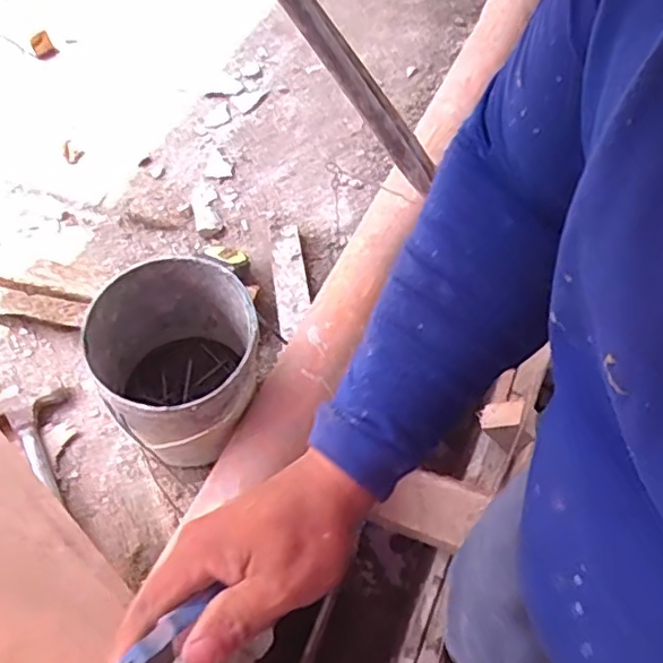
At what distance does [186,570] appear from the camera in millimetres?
346

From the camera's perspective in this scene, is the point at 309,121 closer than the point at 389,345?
No

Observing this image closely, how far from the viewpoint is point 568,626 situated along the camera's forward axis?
0.314 metres

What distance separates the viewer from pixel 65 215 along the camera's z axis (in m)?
0.972

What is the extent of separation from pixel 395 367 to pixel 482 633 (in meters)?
0.390

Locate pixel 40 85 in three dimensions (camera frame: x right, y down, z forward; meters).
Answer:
(-0.501, -0.422, 1.147)

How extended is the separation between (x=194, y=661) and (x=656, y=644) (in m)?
0.213

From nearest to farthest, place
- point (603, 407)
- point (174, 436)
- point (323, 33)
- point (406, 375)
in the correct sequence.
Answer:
point (603, 407)
point (406, 375)
point (323, 33)
point (174, 436)

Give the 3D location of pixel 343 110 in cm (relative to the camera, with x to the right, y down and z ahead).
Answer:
(1.9, -36.5, 111.1)

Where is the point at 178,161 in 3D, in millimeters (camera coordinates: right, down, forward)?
(-240, -266, 1046)

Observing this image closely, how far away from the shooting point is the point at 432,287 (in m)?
0.400

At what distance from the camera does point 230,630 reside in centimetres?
33.9

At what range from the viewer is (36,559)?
595 millimetres

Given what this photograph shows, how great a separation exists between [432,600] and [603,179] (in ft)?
2.368

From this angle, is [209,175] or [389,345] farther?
[209,175]

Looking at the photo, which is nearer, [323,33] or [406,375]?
[406,375]

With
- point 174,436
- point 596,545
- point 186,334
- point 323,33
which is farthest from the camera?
point 186,334

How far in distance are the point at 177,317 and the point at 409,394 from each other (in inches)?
18.91

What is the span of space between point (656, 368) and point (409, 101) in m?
0.985

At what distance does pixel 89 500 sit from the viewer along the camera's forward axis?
78.7cm

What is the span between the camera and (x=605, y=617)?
284 millimetres

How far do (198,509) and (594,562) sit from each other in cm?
48.1

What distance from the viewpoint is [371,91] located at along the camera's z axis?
648 mm
